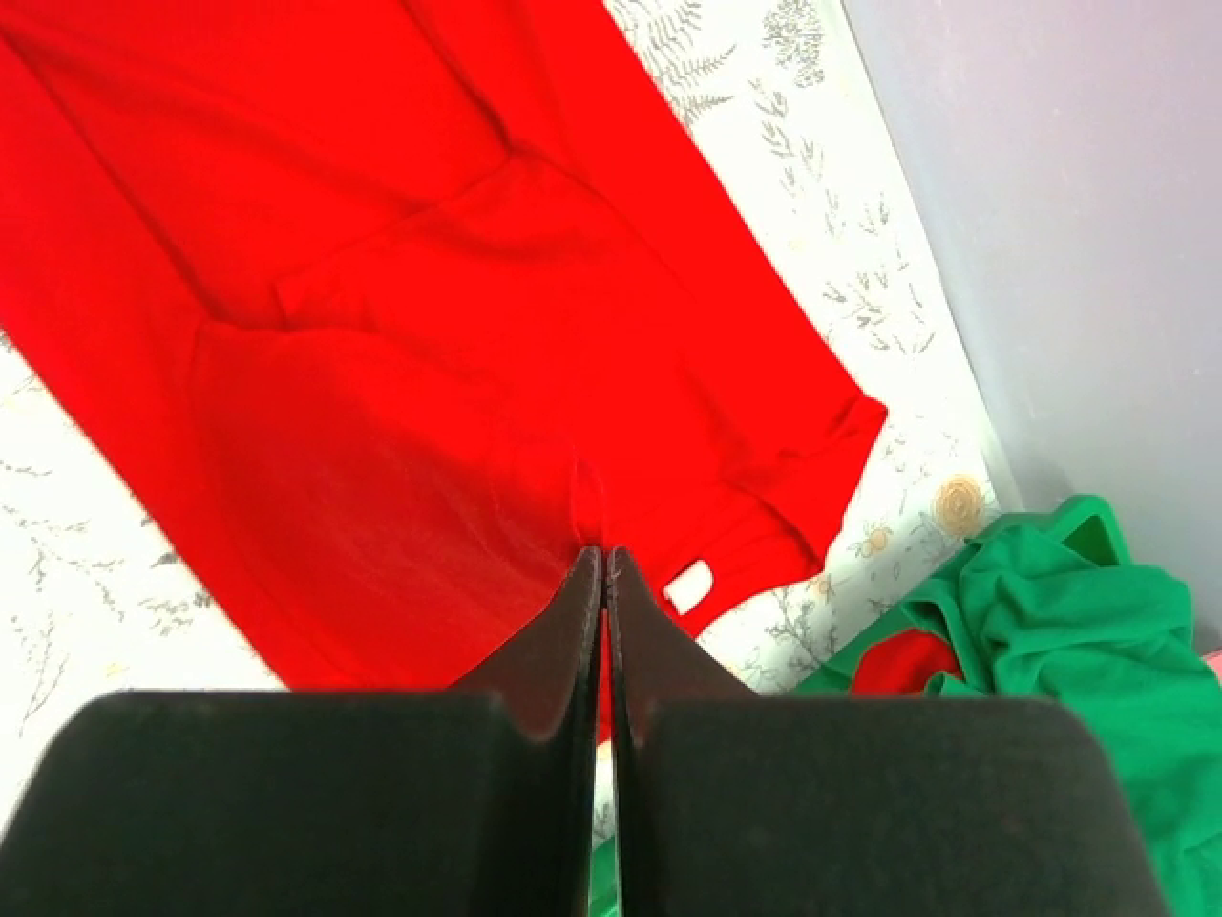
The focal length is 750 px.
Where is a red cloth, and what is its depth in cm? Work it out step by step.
Location: (392, 287)
Endpoints: (18, 343), (821, 343)
Size in the image = 821 - 18 = 803 px
Physical size ≈ 36.8 cm
Depth = focal length * physical size / size in the image = 750 * 36.8 / 803 = 34.4 cm
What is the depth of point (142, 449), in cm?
30.0
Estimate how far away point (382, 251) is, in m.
0.332
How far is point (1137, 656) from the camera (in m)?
0.353
